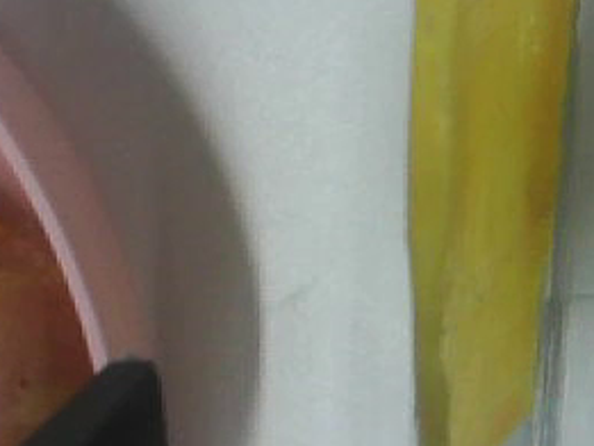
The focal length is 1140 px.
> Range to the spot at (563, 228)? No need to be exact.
~8 inches.
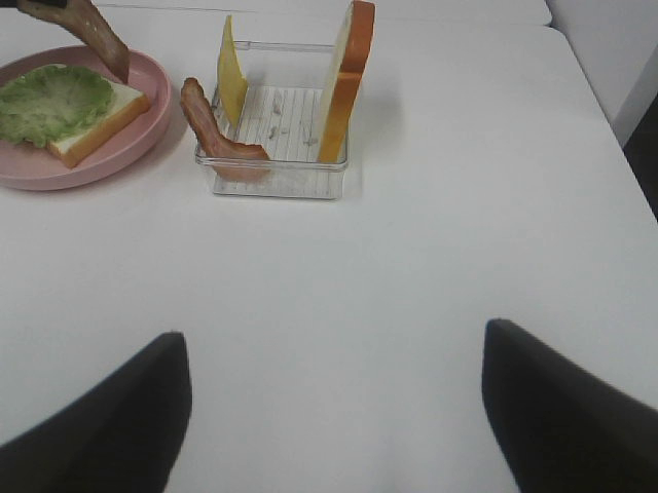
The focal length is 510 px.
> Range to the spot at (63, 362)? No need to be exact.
~15 inches.
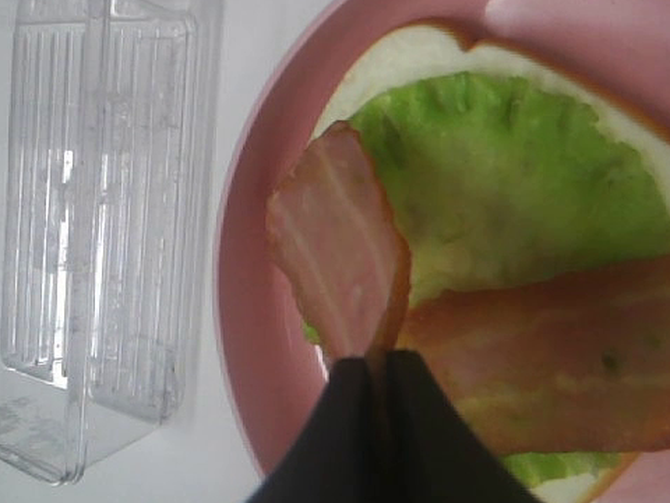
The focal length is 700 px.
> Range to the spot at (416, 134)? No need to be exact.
~8 inches.
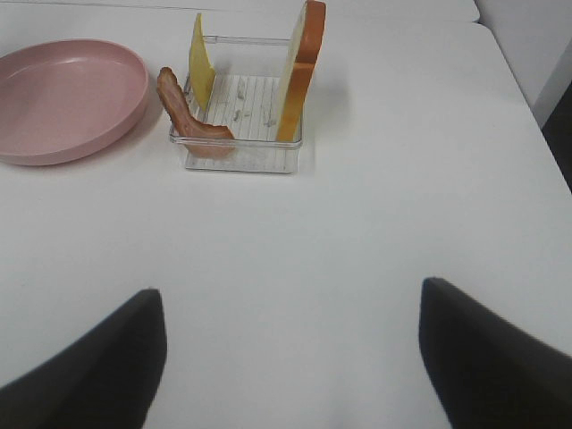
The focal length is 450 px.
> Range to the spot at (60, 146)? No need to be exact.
~19 inches.
